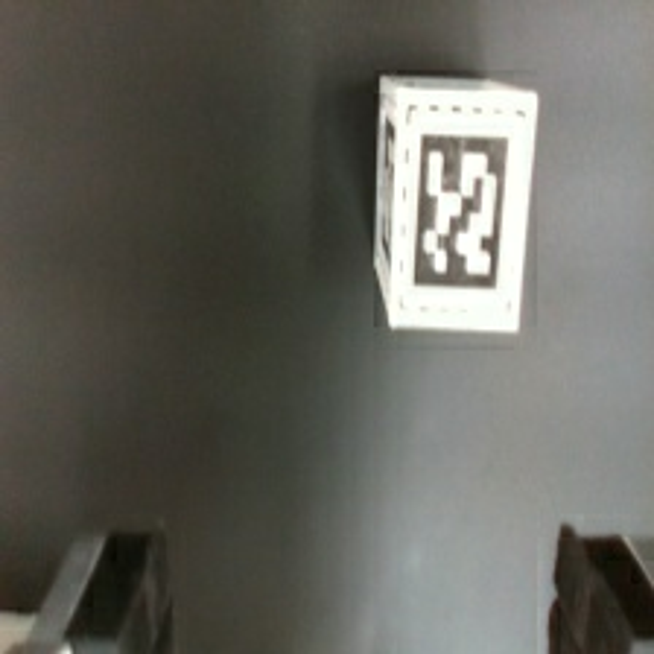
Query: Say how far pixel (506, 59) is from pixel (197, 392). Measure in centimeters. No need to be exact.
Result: It comes to 11 cm.
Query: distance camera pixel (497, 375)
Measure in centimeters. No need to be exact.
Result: The camera is 14 cm from pixel (497, 375).
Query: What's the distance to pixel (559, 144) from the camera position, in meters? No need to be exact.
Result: The camera is 0.13 m from pixel (559, 144).
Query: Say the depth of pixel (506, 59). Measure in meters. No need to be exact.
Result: Roughly 0.13 m.
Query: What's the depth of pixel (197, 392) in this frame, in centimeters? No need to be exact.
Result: Looks like 14 cm.
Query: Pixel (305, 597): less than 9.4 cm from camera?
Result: no
